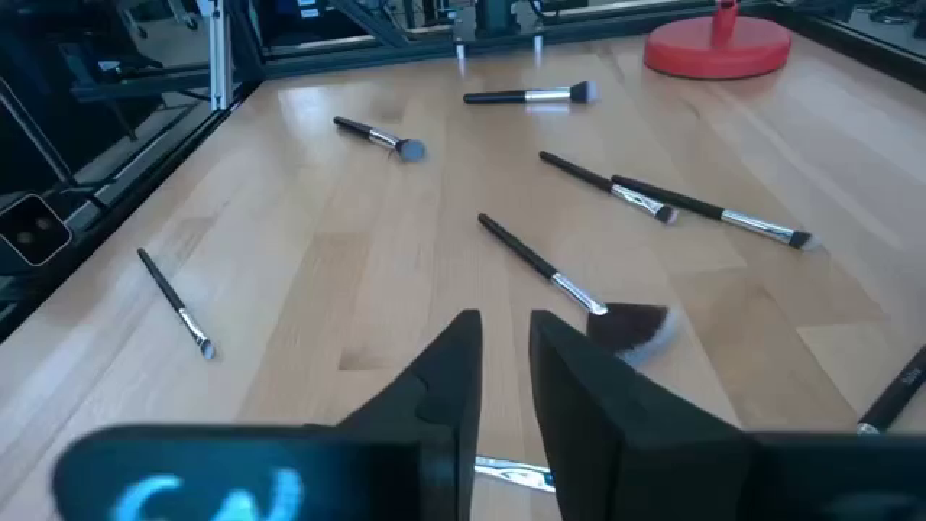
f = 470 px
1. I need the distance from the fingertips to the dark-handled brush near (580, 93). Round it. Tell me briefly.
Estimated at 41 cm.
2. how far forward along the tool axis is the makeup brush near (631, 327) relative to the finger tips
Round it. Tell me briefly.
11 cm from the fingertips.
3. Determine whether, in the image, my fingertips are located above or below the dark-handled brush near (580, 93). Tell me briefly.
In the image, the fingertips are below the dark-handled brush near (580, 93).
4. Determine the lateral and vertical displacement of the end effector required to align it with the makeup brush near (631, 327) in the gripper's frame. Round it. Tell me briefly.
You'd move 7 cm to the right and 5 cm down.
